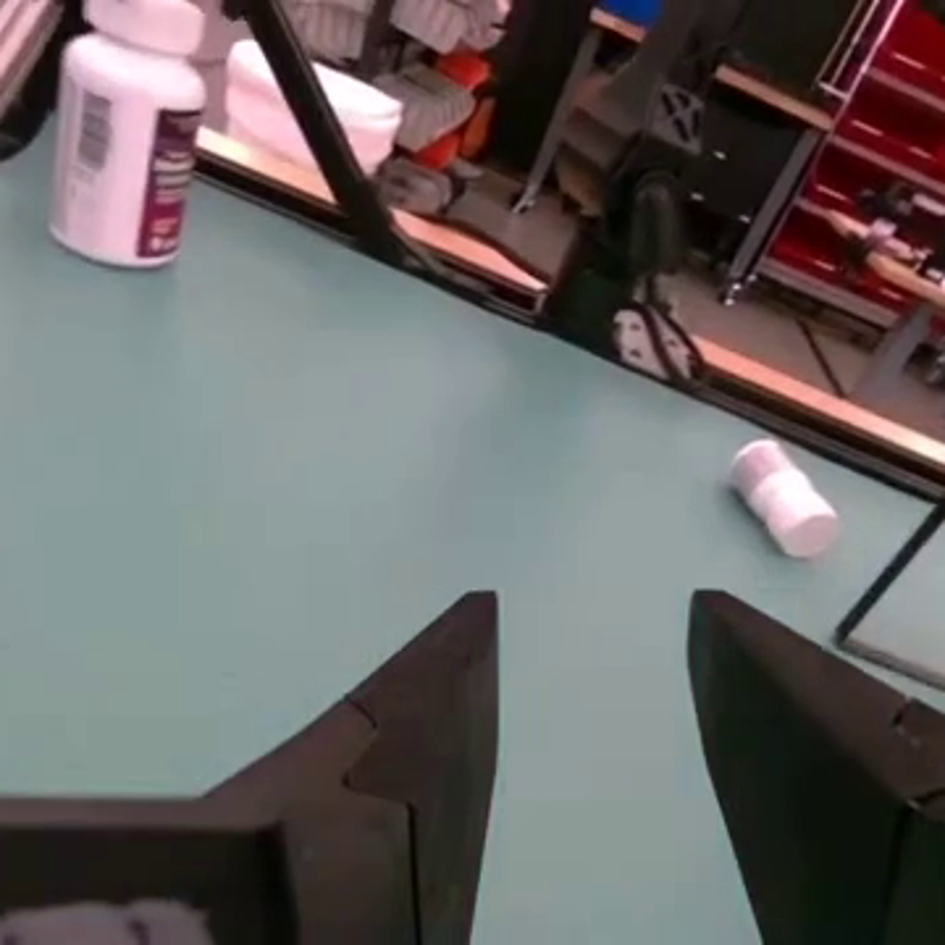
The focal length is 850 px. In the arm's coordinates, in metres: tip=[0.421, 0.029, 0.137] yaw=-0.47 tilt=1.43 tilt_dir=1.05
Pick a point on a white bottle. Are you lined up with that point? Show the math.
White bottle: at (129, 90)
Where the gripper would land if it went straight down: below the picture
Error right in the picture ~ -0.191 m
Error up in the picture ~ 0.349 m
Picture right, in the arm's axes = (cos(yaw), sin(yaw)) = (cos(-0.47), sin(-0.47)) = (0.892, -0.453)
Picture up, in the arm's axes = (-sin(yaw), cos(yaw)) = (0.453, 0.892)
Move = error right * picture right + error up * picture up = -0.191 * (0.892, -0.453) + 0.349 * (0.453, 0.892) = (-0.012, 0.398) m
Target = tip + move = (0.421, 0.029) + (-0.012, 0.398) = (0.409, 0.427) m
Length of the move = sqrt((-0.012)**2 + 0.398**2) = 0.398 m
Lined up (within 0.02 m)? 0.398 >= 0.02, so no
